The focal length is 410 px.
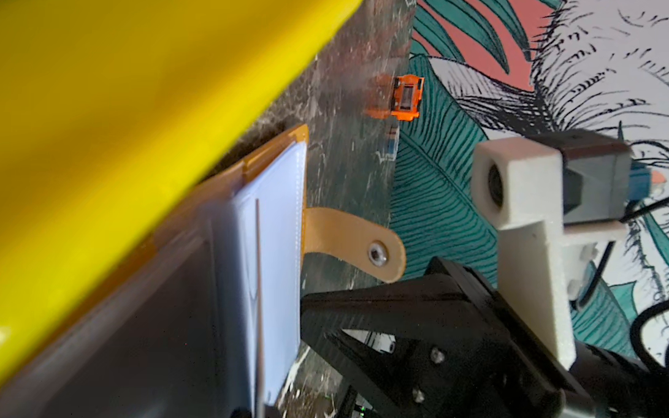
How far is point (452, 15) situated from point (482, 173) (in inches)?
21.07

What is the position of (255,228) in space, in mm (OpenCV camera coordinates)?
(-23, 5, 115)

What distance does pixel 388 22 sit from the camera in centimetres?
37.8

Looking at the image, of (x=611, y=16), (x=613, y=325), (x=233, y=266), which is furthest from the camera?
(x=613, y=325)

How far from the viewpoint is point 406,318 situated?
194 mm

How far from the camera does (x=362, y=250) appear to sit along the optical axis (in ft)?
0.63

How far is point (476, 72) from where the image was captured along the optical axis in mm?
657

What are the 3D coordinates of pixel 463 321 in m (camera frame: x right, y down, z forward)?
(0.052, 0.045, 0.194)

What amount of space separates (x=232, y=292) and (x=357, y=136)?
22.7 cm

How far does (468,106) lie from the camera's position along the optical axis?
0.67 m

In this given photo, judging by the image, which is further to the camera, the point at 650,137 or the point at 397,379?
the point at 650,137

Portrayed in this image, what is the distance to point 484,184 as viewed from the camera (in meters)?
0.20

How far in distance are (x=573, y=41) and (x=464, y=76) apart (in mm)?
135

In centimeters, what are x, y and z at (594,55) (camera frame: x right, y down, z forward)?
(33.6, -19.4, 62.4)

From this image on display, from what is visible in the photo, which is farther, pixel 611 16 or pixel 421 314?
pixel 611 16

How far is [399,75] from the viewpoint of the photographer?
0.50 metres

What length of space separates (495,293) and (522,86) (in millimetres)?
496

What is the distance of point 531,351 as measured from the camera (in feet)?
0.66

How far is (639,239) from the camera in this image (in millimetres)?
641

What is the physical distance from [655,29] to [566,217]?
0.56 metres

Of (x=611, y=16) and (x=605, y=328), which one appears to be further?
(x=605, y=328)

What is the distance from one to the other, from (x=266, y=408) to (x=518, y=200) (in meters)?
0.13

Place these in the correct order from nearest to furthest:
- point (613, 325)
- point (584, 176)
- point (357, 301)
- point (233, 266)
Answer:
point (233, 266) → point (584, 176) → point (357, 301) → point (613, 325)
